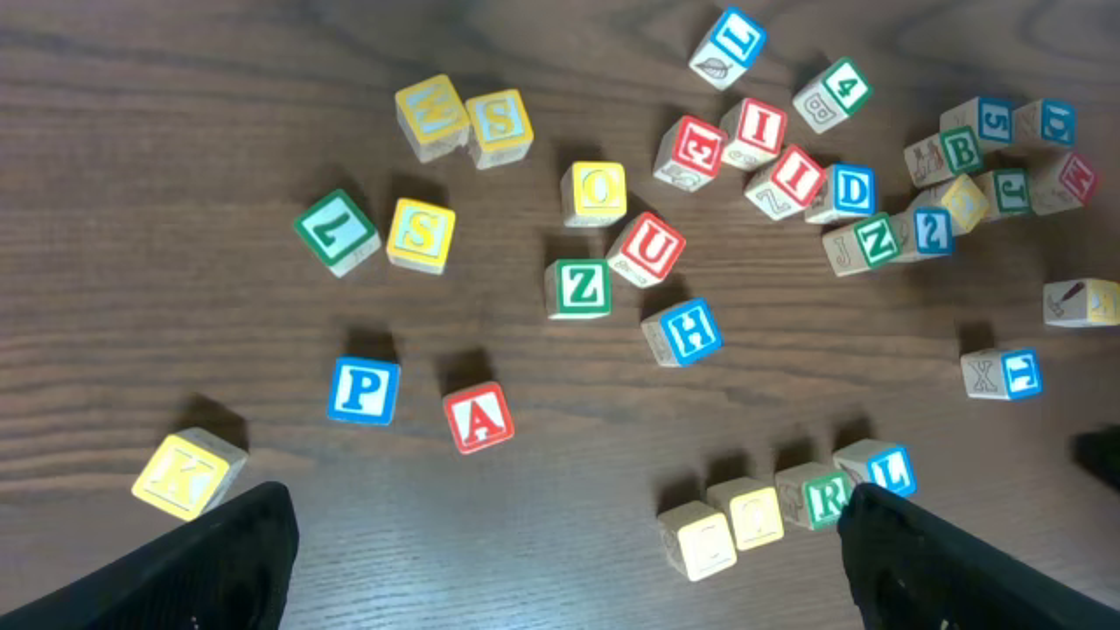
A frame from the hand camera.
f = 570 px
Passing an item from the spot of the cube at <683, 331> to the spot of the wooden block at <336, 230>, which image direction does it move: left or right?
Answer: left
If your eyes travel up the frame, which of the wooden block at <336, 230> or the cube at <683, 331> is the final one they meet?
Answer: the wooden block
If the photo is rotated 180 degrees, on which side of the cube at <683, 331> does the wooden block at <336, 230> appear, right or left?
Answer: right
